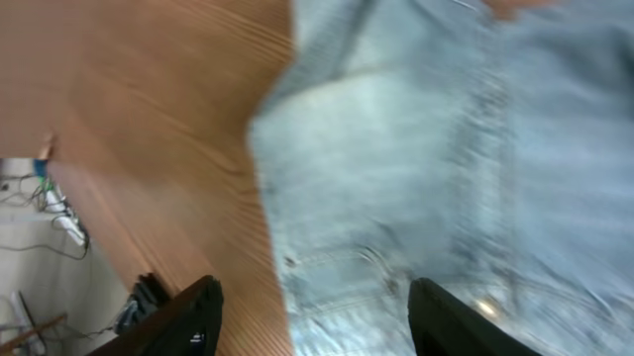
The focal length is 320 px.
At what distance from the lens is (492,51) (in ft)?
0.864

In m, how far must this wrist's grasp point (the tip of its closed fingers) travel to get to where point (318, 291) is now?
0.240

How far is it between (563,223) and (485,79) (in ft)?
0.412

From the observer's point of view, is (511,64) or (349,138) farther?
(349,138)

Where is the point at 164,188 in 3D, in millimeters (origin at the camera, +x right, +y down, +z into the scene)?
(-212, 17, 455)

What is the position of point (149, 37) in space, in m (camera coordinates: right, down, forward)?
(-0.263, -0.223, 0.508)

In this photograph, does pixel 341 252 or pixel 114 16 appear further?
pixel 114 16

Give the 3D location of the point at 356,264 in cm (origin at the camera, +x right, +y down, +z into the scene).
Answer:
(4.0, 8.3, 30.4)

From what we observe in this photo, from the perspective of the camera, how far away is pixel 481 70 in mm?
266

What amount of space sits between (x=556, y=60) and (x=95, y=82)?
0.677m

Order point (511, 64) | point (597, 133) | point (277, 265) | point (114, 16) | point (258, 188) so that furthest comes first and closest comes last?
point (114, 16)
point (258, 188)
point (277, 265)
point (511, 64)
point (597, 133)

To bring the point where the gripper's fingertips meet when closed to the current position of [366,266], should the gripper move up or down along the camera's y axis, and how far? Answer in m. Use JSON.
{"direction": "down", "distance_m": 0.049}

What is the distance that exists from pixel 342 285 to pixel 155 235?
29.4 cm

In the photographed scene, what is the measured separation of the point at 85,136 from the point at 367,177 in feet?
1.787

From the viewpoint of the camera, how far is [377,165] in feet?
0.994

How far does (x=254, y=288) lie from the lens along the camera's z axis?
36.2cm

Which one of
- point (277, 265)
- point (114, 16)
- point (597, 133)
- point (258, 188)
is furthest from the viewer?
point (114, 16)

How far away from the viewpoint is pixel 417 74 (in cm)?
29.2

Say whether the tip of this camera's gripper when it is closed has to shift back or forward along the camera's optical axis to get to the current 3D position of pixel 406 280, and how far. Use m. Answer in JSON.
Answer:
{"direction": "forward", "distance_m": 0.185}

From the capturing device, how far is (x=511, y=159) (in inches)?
9.83

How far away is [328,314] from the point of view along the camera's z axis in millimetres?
312

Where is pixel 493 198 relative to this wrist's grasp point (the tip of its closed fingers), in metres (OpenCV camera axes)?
(0.143, -0.018, 0.159)

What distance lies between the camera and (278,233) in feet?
1.153

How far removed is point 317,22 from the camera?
35.1cm

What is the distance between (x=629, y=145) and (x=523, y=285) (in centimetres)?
12.0

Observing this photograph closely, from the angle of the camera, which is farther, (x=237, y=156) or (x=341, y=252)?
(x=237, y=156)

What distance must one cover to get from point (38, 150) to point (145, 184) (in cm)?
36.7
